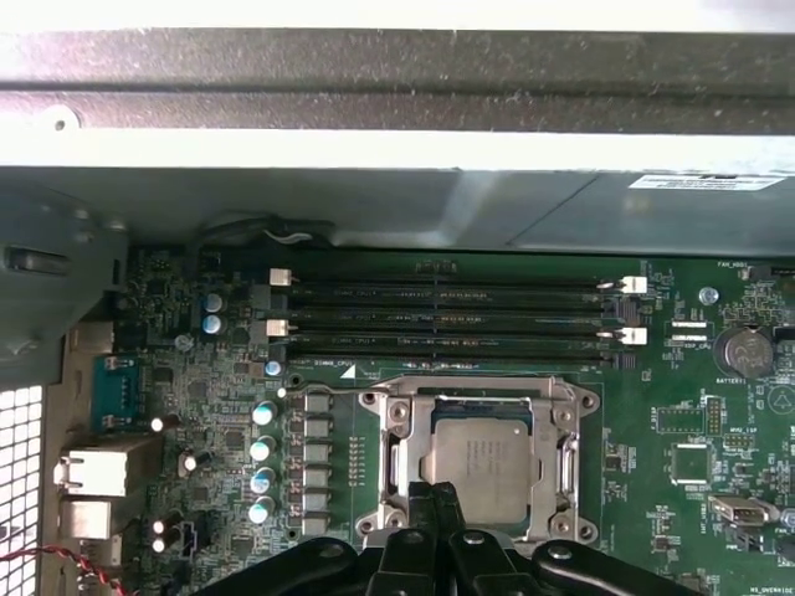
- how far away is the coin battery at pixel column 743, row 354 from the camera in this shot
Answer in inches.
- 8.1 inches
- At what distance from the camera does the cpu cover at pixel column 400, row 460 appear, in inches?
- 8.0 inches
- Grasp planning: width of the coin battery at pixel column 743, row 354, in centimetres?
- 2.2 centimetres
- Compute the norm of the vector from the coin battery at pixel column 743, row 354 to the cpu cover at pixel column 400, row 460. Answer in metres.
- 0.151 metres
